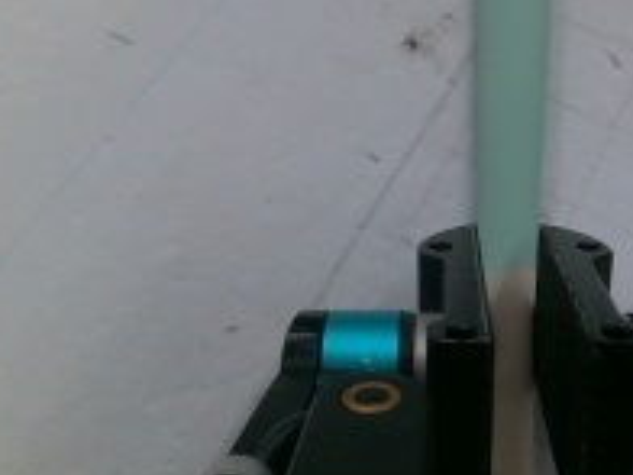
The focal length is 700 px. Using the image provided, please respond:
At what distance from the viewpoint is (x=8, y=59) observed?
0.479ft

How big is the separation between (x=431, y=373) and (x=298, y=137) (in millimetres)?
67

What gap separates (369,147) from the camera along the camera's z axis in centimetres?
12.7

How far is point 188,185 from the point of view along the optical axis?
0.128m

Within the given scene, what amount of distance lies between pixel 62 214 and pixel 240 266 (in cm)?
3.3

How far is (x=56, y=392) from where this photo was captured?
113 millimetres

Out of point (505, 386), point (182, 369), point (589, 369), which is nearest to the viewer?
point (589, 369)

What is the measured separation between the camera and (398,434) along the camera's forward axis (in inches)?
2.43

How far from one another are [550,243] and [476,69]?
5.1cm

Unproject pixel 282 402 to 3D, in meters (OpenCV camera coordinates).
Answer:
(-0.003, 0.017, 0.075)

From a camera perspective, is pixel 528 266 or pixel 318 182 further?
pixel 318 182

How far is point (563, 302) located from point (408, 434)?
29 mm

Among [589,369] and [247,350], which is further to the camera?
[247,350]

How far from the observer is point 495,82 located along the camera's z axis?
0.416 ft

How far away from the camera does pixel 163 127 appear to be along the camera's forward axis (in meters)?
0.134

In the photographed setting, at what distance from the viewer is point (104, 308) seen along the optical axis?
0.119m

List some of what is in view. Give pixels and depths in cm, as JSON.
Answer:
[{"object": "green spatula", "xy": [515, 111], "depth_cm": 12.3}]

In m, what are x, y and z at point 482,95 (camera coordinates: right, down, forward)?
(0.031, -0.026, 0.126)
